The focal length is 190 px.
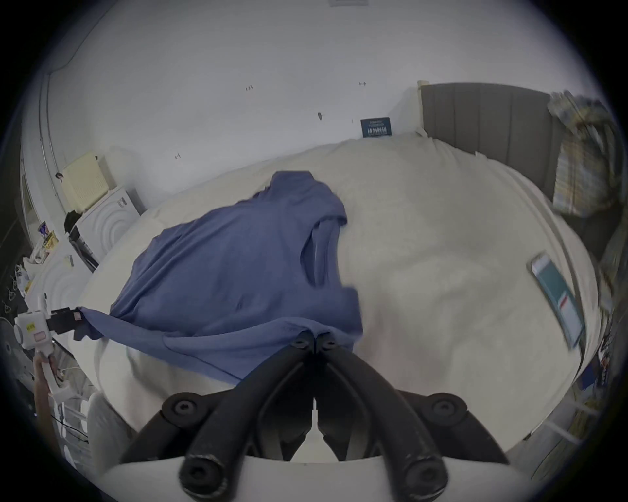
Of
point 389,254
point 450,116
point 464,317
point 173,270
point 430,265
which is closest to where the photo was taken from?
point 464,317

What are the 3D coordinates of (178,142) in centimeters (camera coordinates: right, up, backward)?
(-90.6, 72.5, -88.3)

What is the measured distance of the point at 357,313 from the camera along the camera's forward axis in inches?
7.77

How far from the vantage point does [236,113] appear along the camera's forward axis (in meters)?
0.814

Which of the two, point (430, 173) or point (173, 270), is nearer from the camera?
point (173, 270)

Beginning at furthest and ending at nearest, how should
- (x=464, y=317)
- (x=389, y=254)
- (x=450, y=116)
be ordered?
(x=450, y=116), (x=389, y=254), (x=464, y=317)

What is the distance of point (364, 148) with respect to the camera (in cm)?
68.1

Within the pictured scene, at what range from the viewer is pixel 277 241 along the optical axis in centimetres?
32.1

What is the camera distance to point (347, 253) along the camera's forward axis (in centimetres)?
27.1

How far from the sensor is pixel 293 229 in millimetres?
332

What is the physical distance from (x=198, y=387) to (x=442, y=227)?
41.6 cm

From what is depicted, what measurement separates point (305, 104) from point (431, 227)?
96.3cm

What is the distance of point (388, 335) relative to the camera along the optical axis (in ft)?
0.567

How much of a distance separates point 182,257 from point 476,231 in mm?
581

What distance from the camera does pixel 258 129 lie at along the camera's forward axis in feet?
2.928

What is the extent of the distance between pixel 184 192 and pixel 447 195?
4.384 feet

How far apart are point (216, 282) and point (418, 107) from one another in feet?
4.156

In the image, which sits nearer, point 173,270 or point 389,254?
point 389,254

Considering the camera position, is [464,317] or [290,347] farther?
[464,317]

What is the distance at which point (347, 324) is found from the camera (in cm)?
18.9

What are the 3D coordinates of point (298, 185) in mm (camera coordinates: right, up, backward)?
(-40, 171, -461)

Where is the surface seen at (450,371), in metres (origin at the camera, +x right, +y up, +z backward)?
(0.134, -0.118, -0.125)

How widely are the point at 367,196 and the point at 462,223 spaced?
19.7 centimetres
